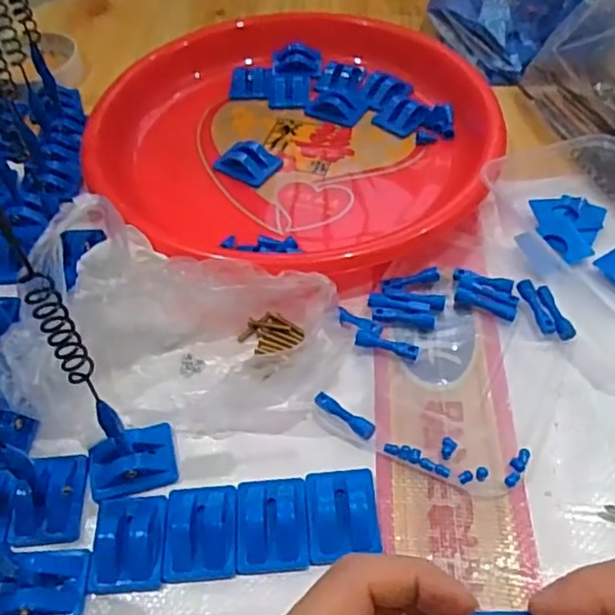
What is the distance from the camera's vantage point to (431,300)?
0.378 meters

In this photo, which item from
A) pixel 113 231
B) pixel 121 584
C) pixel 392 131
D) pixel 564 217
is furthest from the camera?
pixel 392 131

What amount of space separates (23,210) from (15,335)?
0.524 ft

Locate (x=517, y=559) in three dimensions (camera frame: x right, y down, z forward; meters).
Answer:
(0.098, 0.117, 0.293)

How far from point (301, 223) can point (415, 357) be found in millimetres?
135

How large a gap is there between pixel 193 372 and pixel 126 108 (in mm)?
240

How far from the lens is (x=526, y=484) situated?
317mm

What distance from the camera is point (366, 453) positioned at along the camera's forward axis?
1.086ft

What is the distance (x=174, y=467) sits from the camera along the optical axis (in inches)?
13.01

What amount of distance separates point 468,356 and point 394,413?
0.059 meters

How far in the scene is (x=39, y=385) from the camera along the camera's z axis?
31.8 centimetres

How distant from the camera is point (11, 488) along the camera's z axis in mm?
317

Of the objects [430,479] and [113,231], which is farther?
[113,231]

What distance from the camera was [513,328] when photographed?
1.231 feet

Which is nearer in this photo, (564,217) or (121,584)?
(121,584)

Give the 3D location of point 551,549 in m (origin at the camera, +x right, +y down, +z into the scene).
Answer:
(0.115, 0.113, 0.297)

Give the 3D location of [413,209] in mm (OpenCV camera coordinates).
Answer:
(73, -68, 439)

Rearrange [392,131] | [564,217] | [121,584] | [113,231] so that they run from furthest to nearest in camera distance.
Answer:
1. [392,131]
2. [564,217]
3. [113,231]
4. [121,584]

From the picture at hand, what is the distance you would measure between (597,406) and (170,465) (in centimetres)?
23.2

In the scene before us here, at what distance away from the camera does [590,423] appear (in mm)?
338

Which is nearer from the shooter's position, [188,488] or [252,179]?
[188,488]

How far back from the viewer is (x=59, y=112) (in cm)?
50.7

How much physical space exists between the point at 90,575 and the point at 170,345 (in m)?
0.134
